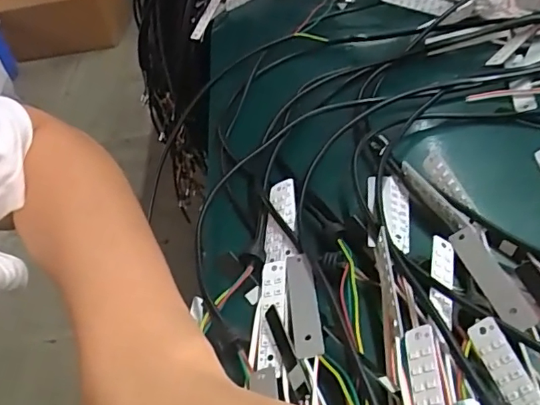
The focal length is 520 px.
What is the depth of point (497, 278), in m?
0.232
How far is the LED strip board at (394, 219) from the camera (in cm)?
28.2
